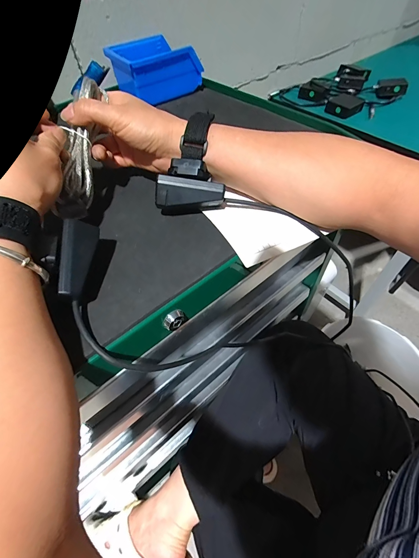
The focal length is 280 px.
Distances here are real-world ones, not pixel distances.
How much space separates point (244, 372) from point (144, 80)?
514 mm

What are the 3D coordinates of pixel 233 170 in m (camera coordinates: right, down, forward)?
(0.025, -0.111, 0.282)

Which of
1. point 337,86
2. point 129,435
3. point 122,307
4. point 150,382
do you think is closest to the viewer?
point 122,307

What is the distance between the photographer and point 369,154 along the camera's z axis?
0.252 meters

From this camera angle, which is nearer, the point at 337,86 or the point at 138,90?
the point at 138,90

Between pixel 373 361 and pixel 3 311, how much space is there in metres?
1.004

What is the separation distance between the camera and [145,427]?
42.3cm

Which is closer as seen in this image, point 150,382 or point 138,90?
point 150,382

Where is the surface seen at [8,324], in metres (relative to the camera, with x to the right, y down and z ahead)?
(-0.120, 0.027, 0.164)

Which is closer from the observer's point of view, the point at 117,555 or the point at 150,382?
the point at 150,382

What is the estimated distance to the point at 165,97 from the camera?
1.630ft

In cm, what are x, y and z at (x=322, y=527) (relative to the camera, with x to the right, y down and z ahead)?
(14.9, 32.9, 36.6)

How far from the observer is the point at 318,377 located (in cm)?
42.4

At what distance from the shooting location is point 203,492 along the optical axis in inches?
16.87

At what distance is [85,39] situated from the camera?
1.547 ft

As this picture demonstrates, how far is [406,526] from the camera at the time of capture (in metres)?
0.230

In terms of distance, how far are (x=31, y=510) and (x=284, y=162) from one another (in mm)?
304

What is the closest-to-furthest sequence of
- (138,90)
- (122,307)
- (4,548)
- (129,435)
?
(4,548), (122,307), (129,435), (138,90)

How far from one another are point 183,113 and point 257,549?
26.93 inches

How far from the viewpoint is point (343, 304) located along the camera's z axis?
1.134 metres

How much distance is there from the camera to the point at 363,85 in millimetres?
810

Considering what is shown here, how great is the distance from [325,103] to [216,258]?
0.731 metres

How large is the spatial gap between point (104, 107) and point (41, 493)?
0.307m
